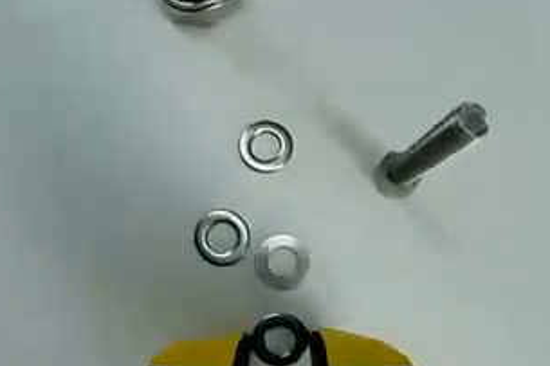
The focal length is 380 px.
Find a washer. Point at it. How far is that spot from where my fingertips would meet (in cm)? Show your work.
Where the fingertips would meet: pixel (297, 322), depth ≈ 12.8 cm
Washer: pixel (217, 256), depth ≈ 13.0 cm
Forward = object depth - fingertip depth = 13.0 - 12.8 = 0.2 cm
Right of the fingertips ≈ -2.8 cm
Down from the fingertips ≈ -2.4 cm
Straight-line distance = √(forward² + right² + down²) = √(0.2² + (-2.8)² + (-2.4)²) = 3.7 cm
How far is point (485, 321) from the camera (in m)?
0.121
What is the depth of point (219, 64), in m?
0.148
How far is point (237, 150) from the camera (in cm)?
13.9
